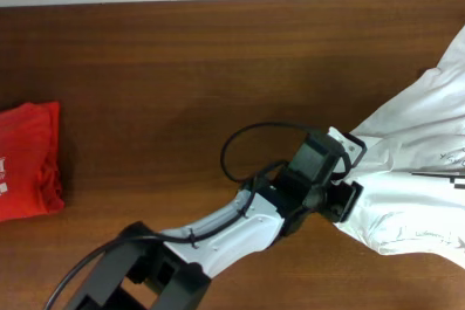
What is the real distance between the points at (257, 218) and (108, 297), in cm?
18.8
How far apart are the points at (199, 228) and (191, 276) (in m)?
0.08
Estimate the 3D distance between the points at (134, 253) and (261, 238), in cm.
17.7
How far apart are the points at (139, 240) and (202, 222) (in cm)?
8.3
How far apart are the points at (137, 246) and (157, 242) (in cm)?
1.9
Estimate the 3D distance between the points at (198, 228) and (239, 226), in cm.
5.1
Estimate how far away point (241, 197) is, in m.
0.62
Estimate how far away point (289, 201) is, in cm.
65.7
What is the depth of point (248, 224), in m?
0.58
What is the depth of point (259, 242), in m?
0.61
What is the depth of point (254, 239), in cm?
59.4
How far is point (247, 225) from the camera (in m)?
0.58
